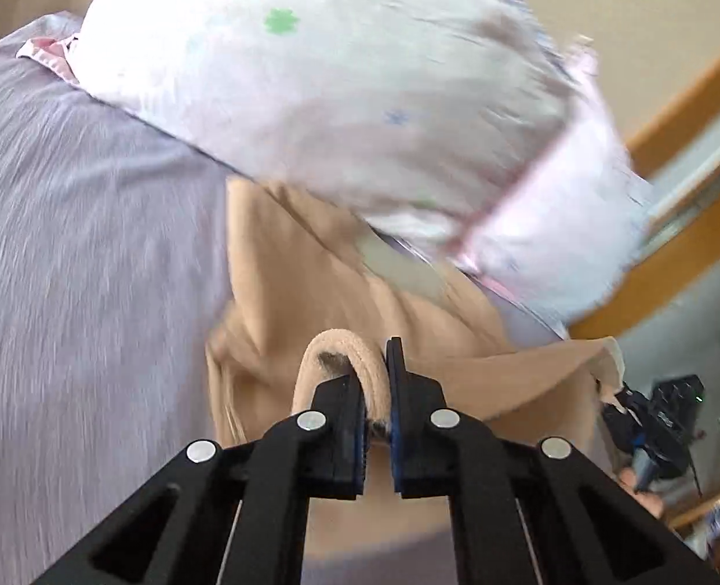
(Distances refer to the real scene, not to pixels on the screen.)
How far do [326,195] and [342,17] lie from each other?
0.185 meters

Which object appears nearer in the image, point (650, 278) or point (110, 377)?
point (110, 377)

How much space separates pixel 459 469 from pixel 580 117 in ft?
1.960

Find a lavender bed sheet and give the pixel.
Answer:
(62, 260)

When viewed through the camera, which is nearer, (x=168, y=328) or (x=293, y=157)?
(x=168, y=328)

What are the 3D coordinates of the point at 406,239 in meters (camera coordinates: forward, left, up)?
(0.454, -0.059, 0.068)

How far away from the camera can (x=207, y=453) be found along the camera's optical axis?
0.223 feet

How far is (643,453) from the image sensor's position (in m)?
0.295

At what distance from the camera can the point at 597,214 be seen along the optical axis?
50.9 centimetres

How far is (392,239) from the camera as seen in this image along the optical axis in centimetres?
43.7

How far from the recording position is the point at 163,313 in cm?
19.8

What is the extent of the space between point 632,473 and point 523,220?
1.337 ft

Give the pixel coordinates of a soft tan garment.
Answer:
[294,278]

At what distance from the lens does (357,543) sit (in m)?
0.169

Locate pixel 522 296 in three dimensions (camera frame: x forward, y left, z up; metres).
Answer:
(0.677, -0.330, -0.013)

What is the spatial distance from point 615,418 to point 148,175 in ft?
1.933

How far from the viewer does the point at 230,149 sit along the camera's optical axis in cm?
30.6

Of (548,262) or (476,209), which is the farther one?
(548,262)

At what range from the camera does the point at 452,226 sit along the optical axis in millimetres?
459
